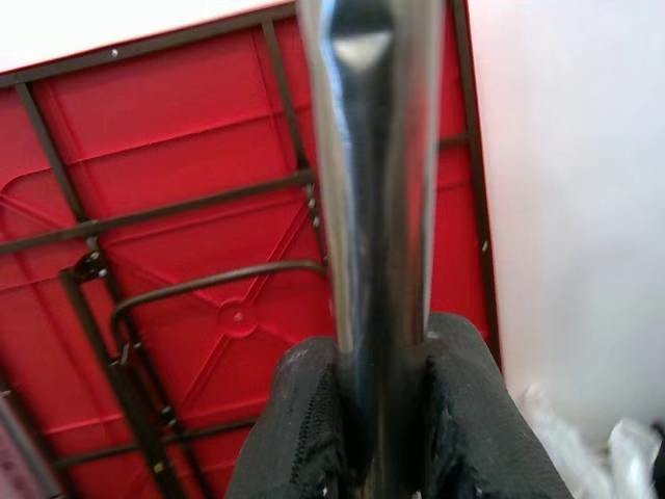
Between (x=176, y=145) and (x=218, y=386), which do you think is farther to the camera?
(x=218, y=386)

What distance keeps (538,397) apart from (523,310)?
201 mm

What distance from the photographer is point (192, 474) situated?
2.614 feet

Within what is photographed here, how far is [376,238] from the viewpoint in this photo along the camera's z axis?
0.079 meters

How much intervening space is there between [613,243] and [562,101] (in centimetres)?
29.3

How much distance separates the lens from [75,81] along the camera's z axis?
22.74 inches

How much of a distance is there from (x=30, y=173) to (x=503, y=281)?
2.620ft

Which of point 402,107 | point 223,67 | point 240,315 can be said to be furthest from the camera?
point 240,315

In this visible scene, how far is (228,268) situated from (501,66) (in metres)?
0.535

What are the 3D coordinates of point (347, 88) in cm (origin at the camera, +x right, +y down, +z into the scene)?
(0.2, -2.4, 6.7)

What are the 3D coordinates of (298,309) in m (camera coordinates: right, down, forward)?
(-0.057, 0.112, 0.705)

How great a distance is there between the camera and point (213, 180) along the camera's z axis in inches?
24.77

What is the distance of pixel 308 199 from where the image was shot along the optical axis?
641 millimetres

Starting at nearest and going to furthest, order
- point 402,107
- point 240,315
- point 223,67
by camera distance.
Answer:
point 402,107, point 223,67, point 240,315

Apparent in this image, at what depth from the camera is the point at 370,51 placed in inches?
2.55

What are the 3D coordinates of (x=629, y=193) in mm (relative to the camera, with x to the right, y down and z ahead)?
(534, -86, 760)

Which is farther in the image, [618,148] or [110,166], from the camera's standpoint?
[618,148]

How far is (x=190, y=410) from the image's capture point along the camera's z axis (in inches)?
30.15

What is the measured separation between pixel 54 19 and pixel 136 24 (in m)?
0.103

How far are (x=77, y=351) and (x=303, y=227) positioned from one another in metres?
0.452

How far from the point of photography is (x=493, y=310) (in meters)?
0.732

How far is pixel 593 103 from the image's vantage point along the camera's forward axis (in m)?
0.697
